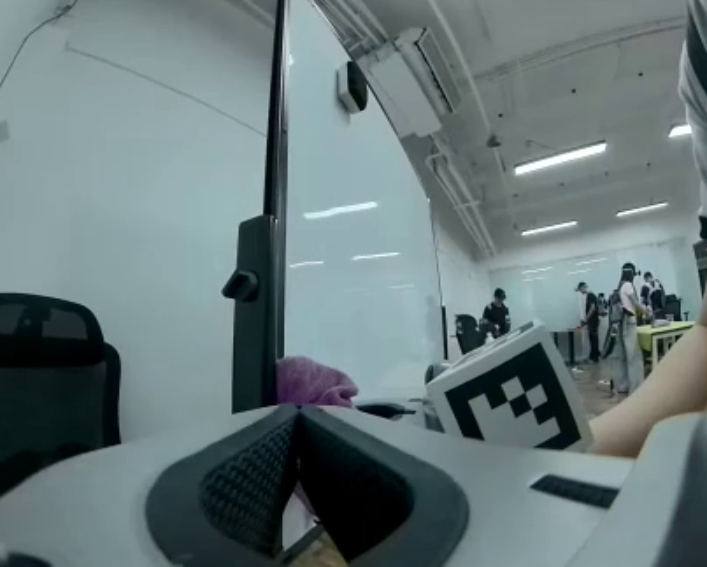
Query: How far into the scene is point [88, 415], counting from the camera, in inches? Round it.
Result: ~18in.
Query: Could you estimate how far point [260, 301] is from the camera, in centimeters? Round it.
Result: ~19cm.
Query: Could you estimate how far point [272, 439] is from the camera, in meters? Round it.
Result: ~0.08m.
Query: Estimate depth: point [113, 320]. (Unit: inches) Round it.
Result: ~26in.
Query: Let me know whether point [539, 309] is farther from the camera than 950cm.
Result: No.
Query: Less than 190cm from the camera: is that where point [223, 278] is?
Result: Yes.
